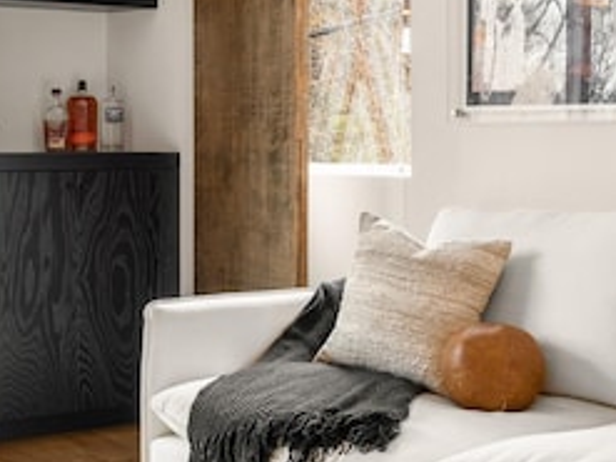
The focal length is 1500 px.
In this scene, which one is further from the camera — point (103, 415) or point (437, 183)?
point (103, 415)

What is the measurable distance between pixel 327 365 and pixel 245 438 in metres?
0.42

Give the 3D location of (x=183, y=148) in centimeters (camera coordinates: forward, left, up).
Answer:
(528, 44, 29)

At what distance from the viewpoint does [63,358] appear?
200 inches

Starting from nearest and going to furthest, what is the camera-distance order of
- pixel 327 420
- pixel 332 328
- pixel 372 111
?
pixel 327 420
pixel 332 328
pixel 372 111

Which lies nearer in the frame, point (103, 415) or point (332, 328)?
point (332, 328)

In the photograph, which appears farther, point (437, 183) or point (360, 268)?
point (437, 183)

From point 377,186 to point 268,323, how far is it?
42.1 inches

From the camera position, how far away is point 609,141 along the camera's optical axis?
3.87m

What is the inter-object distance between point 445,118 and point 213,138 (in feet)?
3.54

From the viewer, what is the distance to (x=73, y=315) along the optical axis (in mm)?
5092

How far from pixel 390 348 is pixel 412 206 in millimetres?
1018

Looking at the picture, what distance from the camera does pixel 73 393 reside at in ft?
16.8

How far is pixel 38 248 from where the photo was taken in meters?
4.99

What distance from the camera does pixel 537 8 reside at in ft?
13.3

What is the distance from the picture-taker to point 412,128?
4.43 m

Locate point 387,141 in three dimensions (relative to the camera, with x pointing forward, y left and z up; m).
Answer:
(4.80, -0.25, 0.29)

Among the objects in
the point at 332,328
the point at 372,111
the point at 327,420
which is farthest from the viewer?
the point at 372,111

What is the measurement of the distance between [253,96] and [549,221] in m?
1.57

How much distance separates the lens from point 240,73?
500 centimetres

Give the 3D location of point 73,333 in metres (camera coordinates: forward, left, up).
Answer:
(5.10, 0.80, -0.35)

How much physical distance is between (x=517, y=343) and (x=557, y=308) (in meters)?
0.17

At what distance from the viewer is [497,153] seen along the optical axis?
4173 millimetres
